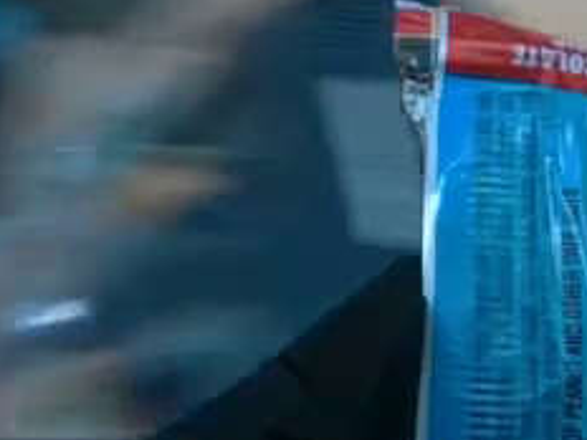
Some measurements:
Tell me which of the point at (517,431) and the point at (370,195) is more distant from the lens.
point at (370,195)
What's the z-distance of the point at (418,281) from the camera? Answer in mm. A rough figure will do. Leave out the unit.
95
I want the depth gap: how far behind the blue bar at (532,352) is the point at (203,59)? Answer in mm. A rough figure will do. Leave out the unit.
377
Judging from the image, how far is the blue bar at (532,352) from the point at (203,59)? Answer in mm. A rough figure will do. Leave out the unit.
398
What is the direct line distance between the point at (398,231) and the point at (160,3)? Answer in mm. A rough figure will do. Leave out the unit.
310
the camera and the point at (160,3) less than 200 millimetres apart?
nope
